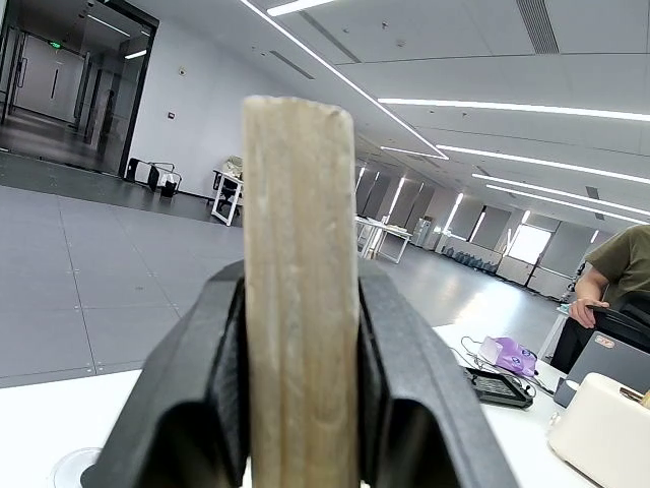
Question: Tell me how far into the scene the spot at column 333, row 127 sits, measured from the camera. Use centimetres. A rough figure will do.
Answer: Roughly 6 centimeters from the viewpoint.

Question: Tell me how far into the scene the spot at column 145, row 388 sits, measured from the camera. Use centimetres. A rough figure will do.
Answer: Roughly 5 centimeters from the viewpoint.

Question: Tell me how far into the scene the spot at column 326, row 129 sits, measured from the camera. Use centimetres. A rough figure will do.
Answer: Roughly 6 centimeters from the viewpoint.

